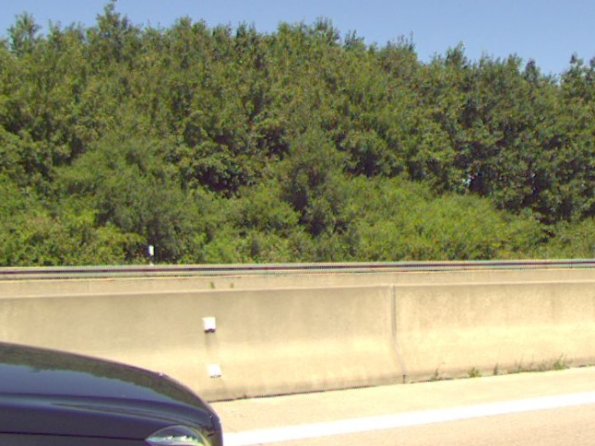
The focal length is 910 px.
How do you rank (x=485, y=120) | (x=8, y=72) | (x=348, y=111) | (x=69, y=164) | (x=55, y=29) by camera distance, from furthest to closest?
1. (x=485, y=120)
2. (x=55, y=29)
3. (x=348, y=111)
4. (x=8, y=72)
5. (x=69, y=164)

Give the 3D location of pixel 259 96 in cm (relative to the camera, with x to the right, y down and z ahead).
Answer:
(-173, -570, 4233)

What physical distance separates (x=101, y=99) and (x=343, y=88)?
13.6 metres

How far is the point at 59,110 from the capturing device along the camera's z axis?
3802cm

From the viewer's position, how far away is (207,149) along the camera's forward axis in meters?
38.2

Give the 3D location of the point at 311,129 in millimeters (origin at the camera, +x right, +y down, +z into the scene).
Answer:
(565, -3634, 36534)

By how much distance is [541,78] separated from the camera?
72.7 m

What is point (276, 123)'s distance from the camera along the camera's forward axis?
4166cm

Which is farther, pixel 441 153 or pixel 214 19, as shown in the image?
pixel 214 19

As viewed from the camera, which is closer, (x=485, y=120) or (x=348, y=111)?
(x=348, y=111)

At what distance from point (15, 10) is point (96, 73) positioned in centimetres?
1512

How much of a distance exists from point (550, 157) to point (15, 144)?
42.5m

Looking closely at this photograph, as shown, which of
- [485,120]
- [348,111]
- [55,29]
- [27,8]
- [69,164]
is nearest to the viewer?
[69,164]

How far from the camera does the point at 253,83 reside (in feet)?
136

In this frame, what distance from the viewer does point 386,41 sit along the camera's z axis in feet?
203

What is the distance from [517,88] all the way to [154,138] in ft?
123

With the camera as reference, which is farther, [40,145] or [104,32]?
[104,32]

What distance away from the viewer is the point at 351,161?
4321 cm

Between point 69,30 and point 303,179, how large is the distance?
961 inches

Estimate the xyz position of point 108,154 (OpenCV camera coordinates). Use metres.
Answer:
(-7.07, -2.50, 34.14)

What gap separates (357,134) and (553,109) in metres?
31.0

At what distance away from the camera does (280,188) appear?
37294mm

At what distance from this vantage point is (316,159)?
3705 cm
